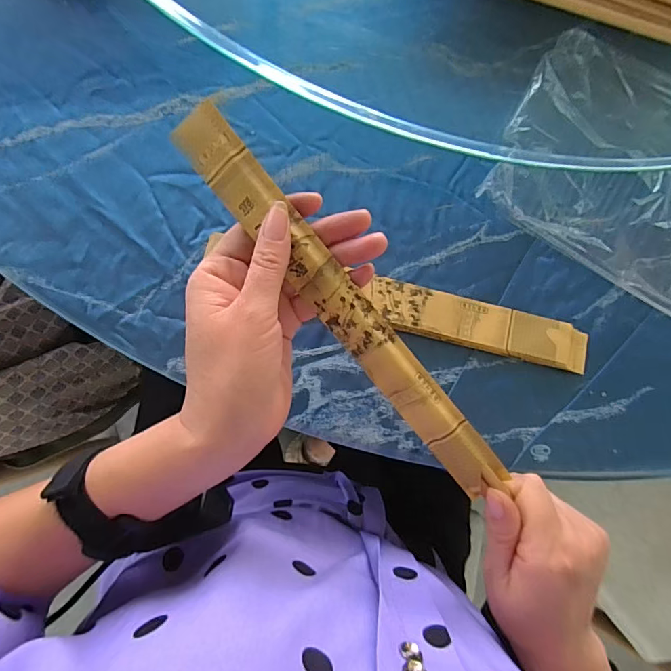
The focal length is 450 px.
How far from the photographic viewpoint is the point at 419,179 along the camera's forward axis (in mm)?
342

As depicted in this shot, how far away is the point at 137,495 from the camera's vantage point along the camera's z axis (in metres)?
0.235

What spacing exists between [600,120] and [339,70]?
0.689ft

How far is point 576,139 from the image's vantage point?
1.175 ft

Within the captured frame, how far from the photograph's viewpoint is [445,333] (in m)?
0.318

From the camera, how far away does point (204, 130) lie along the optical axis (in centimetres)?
23.1

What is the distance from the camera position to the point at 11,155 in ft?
1.000

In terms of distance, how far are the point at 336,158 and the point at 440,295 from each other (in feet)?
0.423

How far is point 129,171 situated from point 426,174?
0.217 metres

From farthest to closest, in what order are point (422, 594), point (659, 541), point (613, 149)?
point (659, 541) > point (613, 149) > point (422, 594)

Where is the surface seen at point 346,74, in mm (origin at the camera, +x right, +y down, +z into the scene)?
(8, -200, 342)

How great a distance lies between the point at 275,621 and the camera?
0.694 ft

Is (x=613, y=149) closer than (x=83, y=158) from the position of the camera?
No

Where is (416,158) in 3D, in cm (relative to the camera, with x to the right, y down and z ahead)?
(6.2, -13.6, 34.5)

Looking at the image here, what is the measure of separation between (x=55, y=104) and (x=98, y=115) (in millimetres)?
30

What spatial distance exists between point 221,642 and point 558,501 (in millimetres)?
203

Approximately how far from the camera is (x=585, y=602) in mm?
252

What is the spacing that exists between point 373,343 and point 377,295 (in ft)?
0.255

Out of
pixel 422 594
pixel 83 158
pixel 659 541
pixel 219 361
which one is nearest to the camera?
pixel 219 361

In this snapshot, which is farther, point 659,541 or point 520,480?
point 659,541

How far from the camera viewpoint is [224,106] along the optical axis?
12.98 inches

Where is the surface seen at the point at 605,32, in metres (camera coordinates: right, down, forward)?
(0.216, -0.243, 0.364)

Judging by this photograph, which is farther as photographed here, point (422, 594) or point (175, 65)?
point (175, 65)
